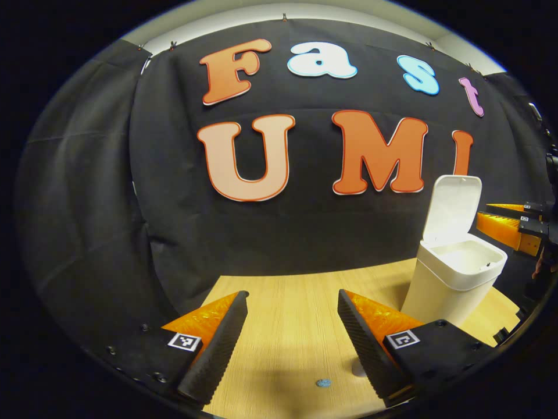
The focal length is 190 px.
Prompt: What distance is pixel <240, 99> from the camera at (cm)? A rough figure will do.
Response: I'd say 49cm.

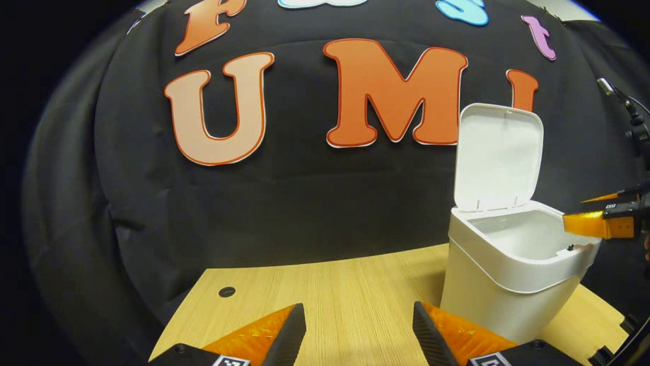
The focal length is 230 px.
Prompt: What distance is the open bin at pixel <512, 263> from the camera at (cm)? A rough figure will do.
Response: I'd say 16cm.

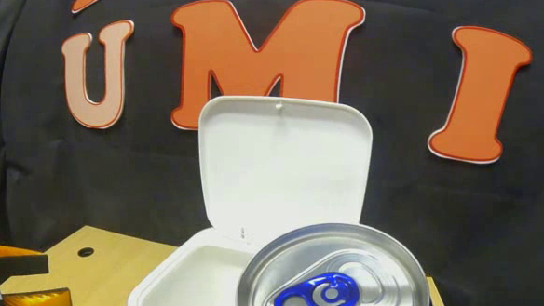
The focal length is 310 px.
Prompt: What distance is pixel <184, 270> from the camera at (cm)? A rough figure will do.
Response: I'd say 32cm.

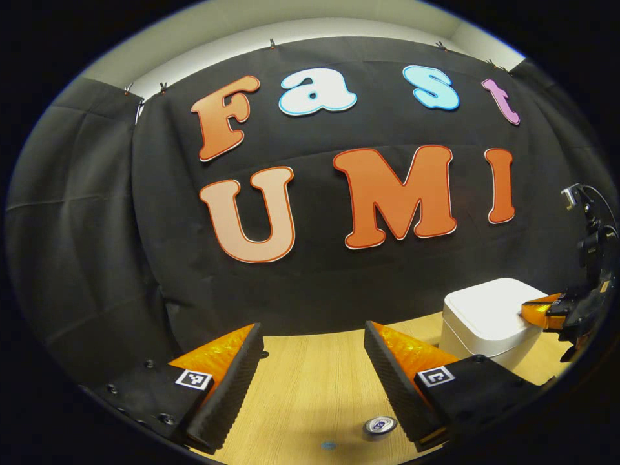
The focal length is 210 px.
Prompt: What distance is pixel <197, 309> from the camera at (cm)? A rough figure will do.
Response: I'd say 62cm.

